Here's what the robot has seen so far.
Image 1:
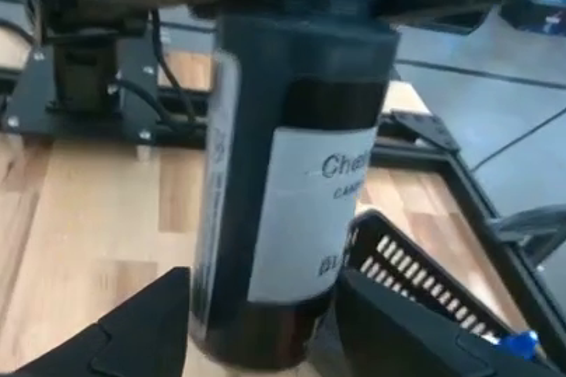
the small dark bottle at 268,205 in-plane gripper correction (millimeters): left by 4 and up by 28
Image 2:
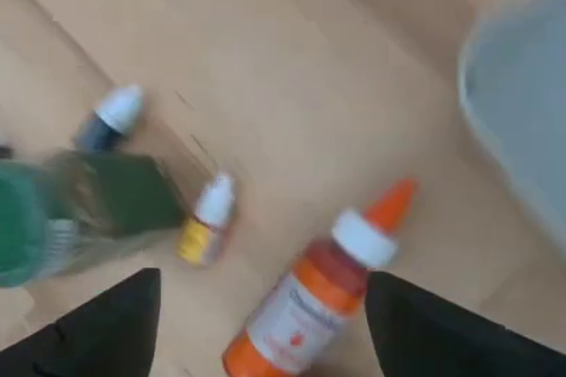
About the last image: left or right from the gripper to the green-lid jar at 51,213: left
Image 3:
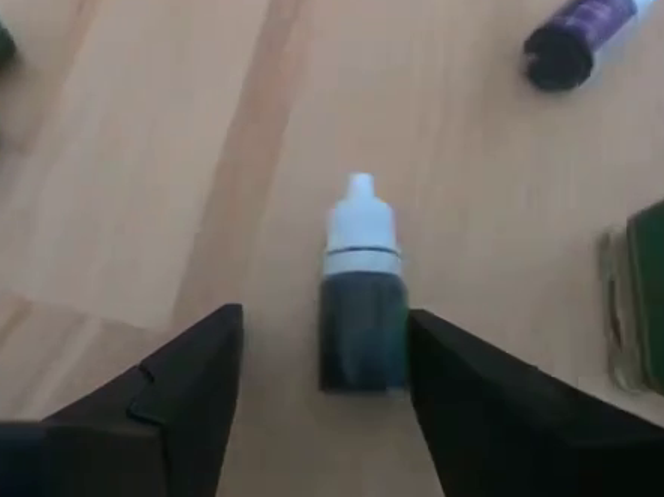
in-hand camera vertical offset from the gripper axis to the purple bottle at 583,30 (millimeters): up by 62
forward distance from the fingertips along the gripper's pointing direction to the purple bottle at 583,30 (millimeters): 35
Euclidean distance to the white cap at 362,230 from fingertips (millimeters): 22
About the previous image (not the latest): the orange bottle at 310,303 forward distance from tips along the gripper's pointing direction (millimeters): 74
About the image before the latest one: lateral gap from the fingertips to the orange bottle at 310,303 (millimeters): right by 24
